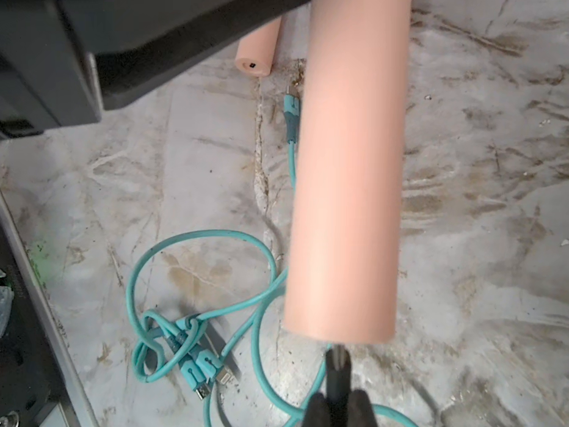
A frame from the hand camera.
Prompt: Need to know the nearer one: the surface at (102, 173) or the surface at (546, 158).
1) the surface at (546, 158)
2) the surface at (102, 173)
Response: 1) the surface at (546, 158)

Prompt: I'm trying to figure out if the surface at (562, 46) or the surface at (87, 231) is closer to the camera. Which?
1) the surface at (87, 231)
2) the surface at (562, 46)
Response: 2) the surface at (562, 46)

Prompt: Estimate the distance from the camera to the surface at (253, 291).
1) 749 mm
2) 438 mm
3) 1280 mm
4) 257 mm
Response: 4) 257 mm

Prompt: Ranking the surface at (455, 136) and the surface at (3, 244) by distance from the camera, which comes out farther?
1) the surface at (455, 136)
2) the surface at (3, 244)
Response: 2) the surface at (3, 244)

